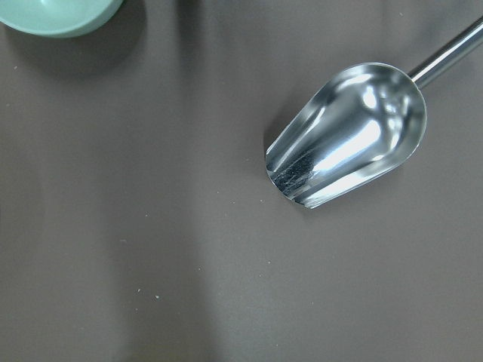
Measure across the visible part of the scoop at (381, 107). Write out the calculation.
True span ~ 9.3 cm
Edge pixels: (359, 64), (408, 159)
Span in the image = sqrt((408 - 359)**2 + (159 - 64)**2) = 107 px
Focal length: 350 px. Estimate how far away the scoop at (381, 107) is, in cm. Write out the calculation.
Distance = focal length * true span / span in the image = 350 * 9.3 / 107 = 30.4 cm
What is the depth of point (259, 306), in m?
0.35
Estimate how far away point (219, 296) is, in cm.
35.2
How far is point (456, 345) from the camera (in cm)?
35.9
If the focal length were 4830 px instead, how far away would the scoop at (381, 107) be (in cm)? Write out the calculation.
Distance = focal length * true span / span in the image = 4830 * 9.3 / 107 = 419.8 cm
